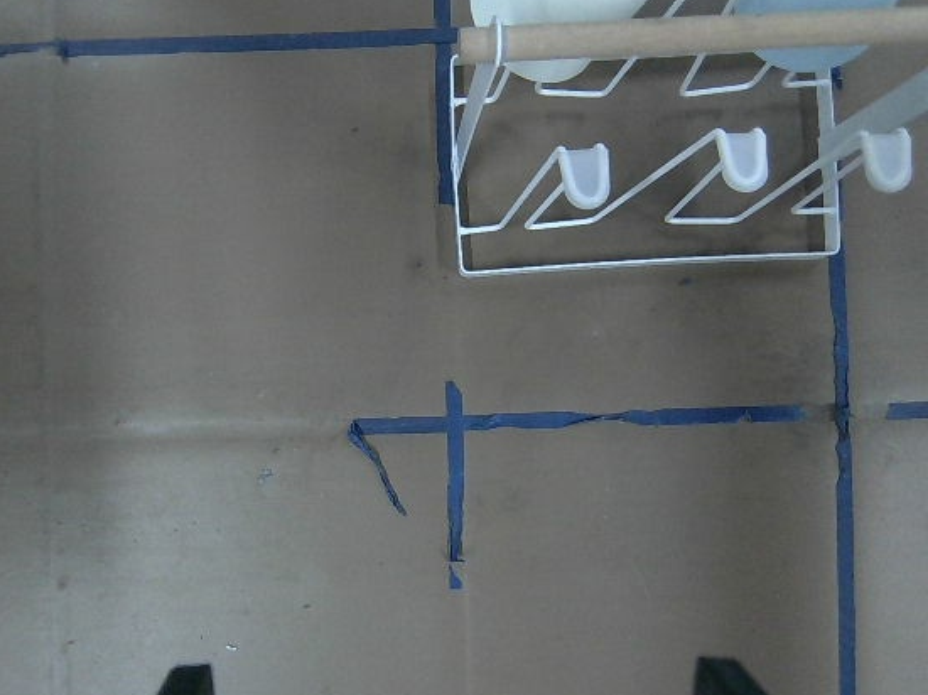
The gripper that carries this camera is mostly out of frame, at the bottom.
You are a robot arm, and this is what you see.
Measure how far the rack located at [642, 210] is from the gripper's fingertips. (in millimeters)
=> 390 mm
